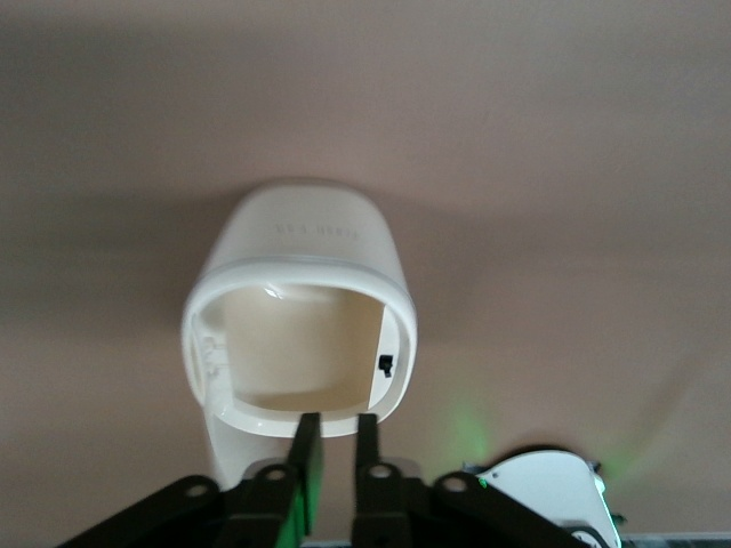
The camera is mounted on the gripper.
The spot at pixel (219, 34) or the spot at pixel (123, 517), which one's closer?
the spot at pixel (123, 517)
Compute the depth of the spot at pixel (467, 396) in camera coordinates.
492 millimetres
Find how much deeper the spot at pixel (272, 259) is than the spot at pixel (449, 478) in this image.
139 millimetres
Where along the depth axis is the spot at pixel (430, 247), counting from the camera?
382 millimetres
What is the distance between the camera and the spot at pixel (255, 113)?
313 millimetres
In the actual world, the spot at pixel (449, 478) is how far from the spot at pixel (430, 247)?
286 millimetres
